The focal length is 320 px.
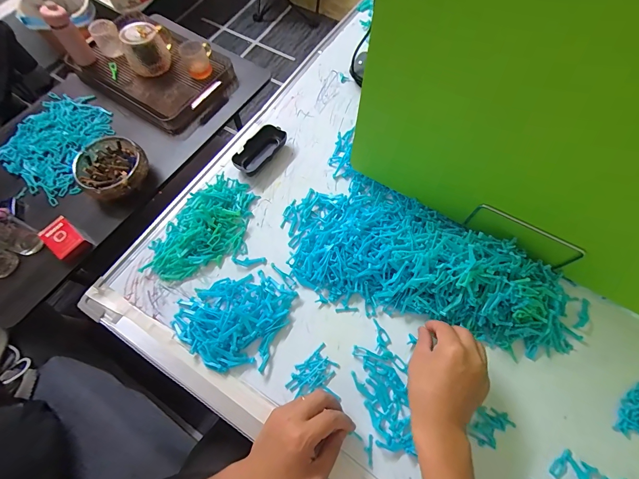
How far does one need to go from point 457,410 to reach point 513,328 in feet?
0.570

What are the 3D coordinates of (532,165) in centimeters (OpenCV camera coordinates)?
(36.9, -12.8, 54.9)

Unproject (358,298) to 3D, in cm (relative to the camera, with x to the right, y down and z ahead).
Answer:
(5.9, 9.0, 48.3)

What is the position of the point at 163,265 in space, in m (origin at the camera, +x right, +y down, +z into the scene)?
(-0.241, 0.040, 0.490)

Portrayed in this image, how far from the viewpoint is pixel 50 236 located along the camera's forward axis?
63.9cm

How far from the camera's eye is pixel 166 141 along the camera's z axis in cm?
73.7

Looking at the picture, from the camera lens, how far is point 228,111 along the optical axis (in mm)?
798

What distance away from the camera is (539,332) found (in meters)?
0.444

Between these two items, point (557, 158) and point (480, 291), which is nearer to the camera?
point (480, 291)

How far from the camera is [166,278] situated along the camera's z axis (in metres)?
0.490

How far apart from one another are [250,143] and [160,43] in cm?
43.4

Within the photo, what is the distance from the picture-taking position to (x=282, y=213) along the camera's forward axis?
54.3cm

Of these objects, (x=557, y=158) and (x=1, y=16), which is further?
(x=1, y=16)

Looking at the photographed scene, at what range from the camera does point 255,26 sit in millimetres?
1563

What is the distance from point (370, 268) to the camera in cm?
46.9

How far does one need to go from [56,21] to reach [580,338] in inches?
45.43

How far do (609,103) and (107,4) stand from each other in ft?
4.960

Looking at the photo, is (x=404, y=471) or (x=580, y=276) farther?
(x=580, y=276)

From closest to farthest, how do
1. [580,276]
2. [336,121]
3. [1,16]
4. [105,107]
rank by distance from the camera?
1. [580,276]
2. [336,121]
3. [105,107]
4. [1,16]

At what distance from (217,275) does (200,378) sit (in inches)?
5.86

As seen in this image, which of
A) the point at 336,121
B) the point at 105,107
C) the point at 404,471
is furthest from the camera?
the point at 105,107

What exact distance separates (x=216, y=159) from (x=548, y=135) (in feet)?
1.909

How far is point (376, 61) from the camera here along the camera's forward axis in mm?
508
